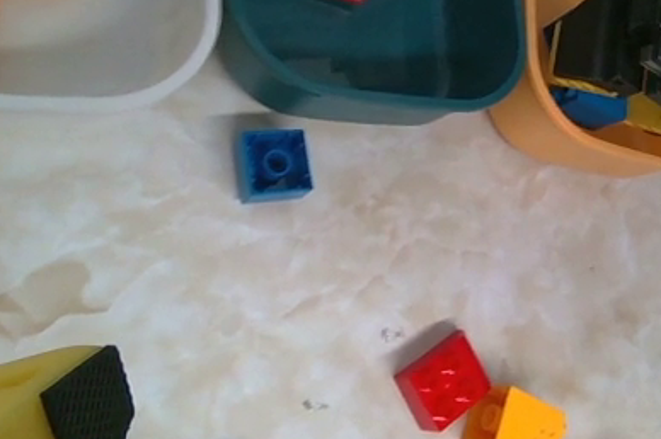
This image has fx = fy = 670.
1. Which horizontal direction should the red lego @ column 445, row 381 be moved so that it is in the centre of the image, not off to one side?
left
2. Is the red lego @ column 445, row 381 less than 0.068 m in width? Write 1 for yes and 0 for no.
1
